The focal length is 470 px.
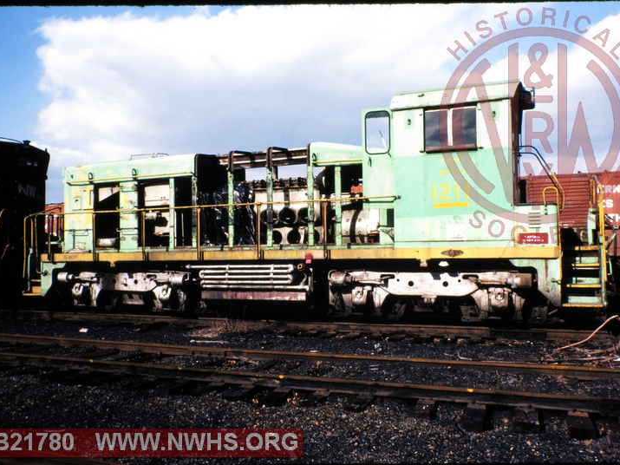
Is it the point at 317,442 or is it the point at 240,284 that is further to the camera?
the point at 240,284

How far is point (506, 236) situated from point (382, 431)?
4.23 metres

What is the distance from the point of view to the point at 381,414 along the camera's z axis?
14.2 ft

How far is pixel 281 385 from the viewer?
202 inches

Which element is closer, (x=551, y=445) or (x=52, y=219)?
(x=551, y=445)

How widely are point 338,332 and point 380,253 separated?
59.8 inches

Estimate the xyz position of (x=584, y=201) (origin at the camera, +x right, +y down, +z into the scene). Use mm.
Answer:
(8220, -924, 13909)

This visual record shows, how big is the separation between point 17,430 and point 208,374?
1947 millimetres

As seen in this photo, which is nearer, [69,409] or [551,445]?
[551,445]

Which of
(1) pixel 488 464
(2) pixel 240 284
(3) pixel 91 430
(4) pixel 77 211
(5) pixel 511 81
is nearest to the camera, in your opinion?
(1) pixel 488 464

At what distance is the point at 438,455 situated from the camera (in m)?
3.52

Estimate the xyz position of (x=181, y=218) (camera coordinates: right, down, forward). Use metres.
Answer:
(-2.74, -0.31, 9.99)

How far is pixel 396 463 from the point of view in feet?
11.2

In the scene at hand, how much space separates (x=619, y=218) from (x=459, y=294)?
9.84m

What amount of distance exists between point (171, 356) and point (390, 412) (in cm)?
365

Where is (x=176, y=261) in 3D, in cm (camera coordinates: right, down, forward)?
(-276, 60, 968)

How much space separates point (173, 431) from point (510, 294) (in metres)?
5.48

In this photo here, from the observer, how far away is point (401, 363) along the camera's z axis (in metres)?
5.94

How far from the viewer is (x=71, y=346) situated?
750cm

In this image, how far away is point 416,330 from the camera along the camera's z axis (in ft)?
25.3

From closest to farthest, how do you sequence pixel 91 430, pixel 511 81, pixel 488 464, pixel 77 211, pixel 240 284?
pixel 488 464, pixel 91 430, pixel 511 81, pixel 240 284, pixel 77 211

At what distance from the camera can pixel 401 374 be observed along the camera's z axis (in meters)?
5.51

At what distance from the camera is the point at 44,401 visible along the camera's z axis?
499 centimetres
